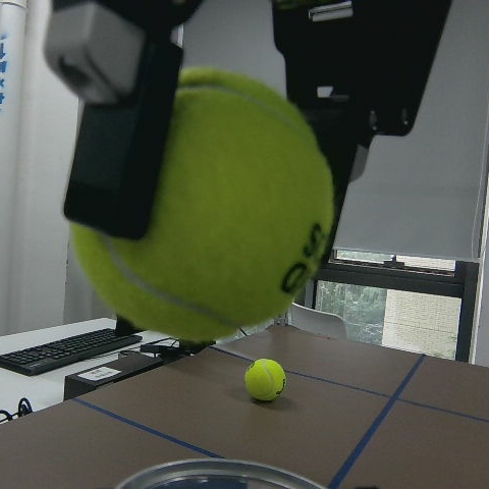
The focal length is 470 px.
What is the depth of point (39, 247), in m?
2.280
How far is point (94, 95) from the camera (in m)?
0.095
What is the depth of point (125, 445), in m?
0.599
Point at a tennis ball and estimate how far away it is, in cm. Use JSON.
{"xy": [233, 243], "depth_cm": 11.0}
